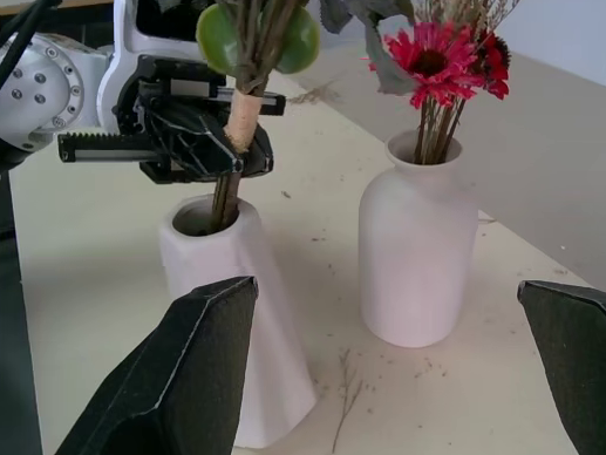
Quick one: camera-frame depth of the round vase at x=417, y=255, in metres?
Somewhere near 0.279 m.
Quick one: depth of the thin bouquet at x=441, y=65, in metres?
Somewhere near 0.242 m.
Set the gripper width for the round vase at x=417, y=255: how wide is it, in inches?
That'd be about 2.9 in.
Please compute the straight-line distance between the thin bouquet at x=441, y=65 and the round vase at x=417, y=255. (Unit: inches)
Roughly 4.2 in.
